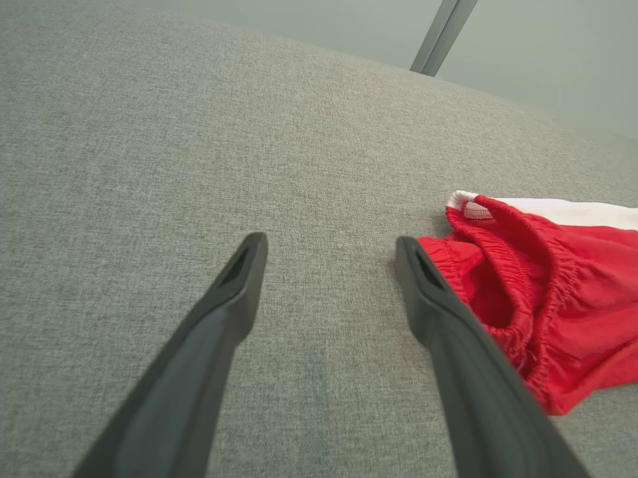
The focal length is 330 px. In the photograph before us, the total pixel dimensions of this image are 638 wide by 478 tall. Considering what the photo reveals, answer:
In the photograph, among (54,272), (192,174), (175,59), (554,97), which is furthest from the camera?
(554,97)

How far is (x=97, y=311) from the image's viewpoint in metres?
0.13

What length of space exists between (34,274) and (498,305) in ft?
0.71

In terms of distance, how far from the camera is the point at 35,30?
215 mm

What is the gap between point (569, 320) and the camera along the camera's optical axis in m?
0.17

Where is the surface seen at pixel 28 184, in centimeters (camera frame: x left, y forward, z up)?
(13.8, 14.9, 2.6)

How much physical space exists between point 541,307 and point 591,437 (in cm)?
7.6

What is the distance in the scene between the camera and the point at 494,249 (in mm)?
174

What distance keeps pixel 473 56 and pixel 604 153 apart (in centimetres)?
39.1

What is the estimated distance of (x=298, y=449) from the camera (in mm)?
127

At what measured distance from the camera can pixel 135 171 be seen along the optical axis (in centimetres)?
16.8

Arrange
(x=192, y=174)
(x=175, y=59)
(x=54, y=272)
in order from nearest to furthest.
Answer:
(x=54, y=272)
(x=192, y=174)
(x=175, y=59)

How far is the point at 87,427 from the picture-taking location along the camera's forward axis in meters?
0.11

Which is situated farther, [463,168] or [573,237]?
[463,168]

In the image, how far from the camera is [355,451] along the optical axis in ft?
0.43

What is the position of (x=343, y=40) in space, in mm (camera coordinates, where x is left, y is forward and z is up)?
(-43, 582, 364)

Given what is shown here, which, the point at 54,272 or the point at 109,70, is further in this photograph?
the point at 109,70

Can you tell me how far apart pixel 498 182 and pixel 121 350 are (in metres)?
0.27

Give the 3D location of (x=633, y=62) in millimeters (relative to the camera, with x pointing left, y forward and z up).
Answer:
(-696, 673, 393)

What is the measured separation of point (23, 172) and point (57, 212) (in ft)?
0.10

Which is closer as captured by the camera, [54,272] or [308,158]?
[54,272]

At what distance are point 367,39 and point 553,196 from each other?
1.556 feet

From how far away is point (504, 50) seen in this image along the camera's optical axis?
25.30 inches
